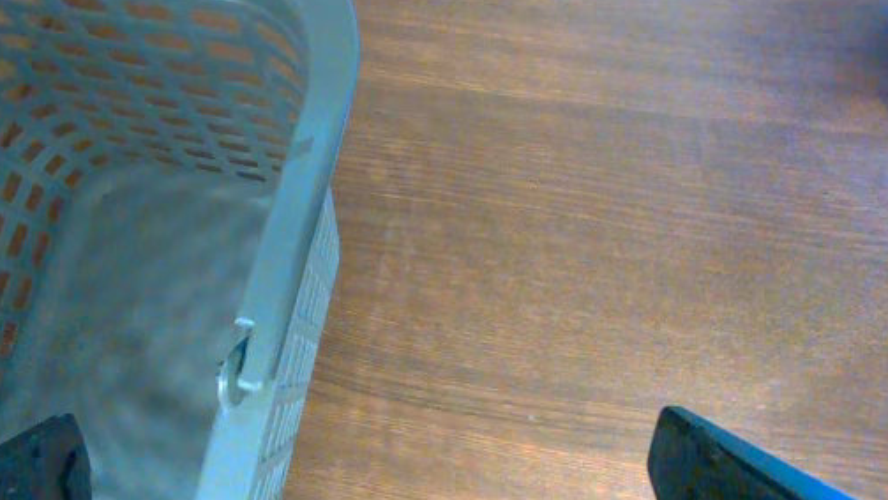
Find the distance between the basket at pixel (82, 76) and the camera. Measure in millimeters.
352 mm
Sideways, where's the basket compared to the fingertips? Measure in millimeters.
179 mm to the left
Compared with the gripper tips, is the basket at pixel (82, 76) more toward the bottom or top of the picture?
top
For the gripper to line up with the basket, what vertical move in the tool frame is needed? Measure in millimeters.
8 mm up
